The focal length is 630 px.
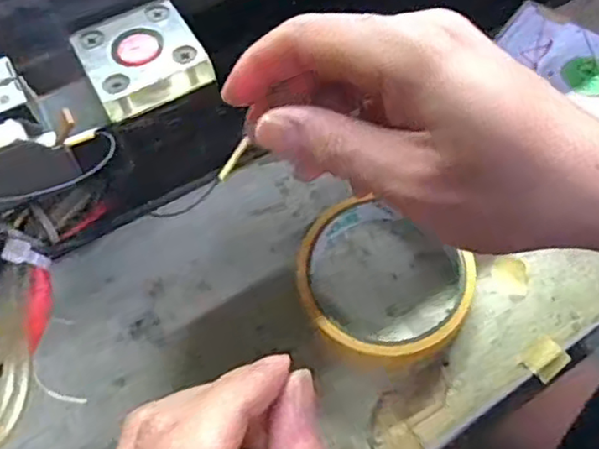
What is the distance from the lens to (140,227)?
1.204ft

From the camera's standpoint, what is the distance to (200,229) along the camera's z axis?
0.372 meters

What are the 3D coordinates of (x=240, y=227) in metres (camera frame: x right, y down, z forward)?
(-0.032, 0.000, 0.370)

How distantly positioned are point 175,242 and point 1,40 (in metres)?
0.154

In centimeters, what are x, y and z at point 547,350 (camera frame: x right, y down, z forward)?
(12.4, 6.2, 31.4)

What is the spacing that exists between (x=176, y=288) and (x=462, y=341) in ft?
0.494

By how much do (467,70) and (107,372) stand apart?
23.2 cm

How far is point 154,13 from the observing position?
24.5 cm

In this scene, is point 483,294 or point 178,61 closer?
point 178,61

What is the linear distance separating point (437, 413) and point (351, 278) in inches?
3.14

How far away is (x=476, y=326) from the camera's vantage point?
1.064 feet

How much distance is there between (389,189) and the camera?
210 mm

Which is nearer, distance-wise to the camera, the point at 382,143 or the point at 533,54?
the point at 382,143

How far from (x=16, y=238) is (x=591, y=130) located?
0.201 metres

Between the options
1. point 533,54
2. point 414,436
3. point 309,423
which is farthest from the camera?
point 533,54

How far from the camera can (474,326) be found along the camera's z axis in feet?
1.064

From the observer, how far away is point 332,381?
0.318 m

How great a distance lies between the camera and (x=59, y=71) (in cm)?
24.7

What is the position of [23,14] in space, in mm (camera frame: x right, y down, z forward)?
(-101, -78, 238)

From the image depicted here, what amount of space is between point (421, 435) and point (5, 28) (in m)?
0.244

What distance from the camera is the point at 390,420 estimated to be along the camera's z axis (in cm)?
30.9

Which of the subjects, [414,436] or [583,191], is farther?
[414,436]

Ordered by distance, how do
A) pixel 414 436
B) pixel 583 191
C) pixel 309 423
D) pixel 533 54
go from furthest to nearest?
pixel 533 54 > pixel 414 436 > pixel 309 423 > pixel 583 191
